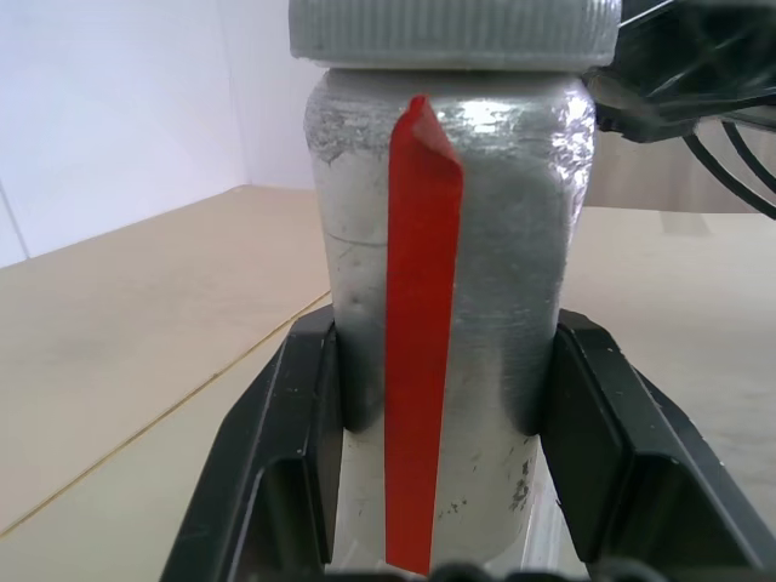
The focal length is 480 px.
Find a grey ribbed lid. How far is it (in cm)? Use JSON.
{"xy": [505, 35], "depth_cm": 5.7}
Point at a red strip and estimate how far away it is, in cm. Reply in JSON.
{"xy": [427, 175], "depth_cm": 6.2}
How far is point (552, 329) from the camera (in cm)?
7.6
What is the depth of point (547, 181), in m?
0.06
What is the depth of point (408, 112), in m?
0.06
